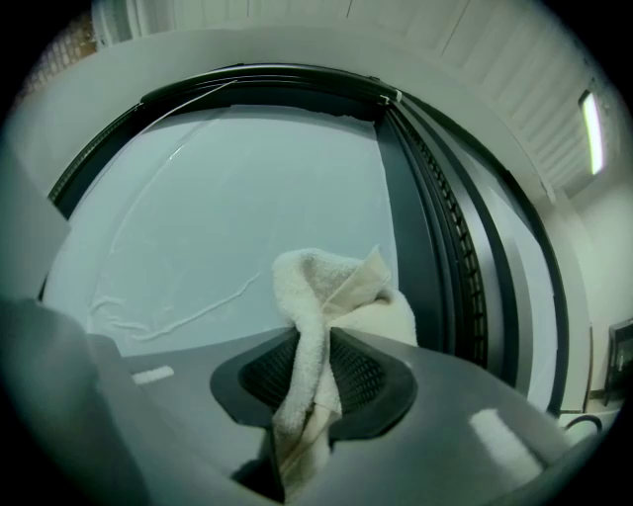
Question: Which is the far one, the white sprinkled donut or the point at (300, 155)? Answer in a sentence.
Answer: I don't see a white sprinkled donut.

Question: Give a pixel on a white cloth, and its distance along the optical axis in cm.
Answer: (332, 297), 11.8 cm

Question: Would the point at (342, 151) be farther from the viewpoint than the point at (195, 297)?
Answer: Yes.

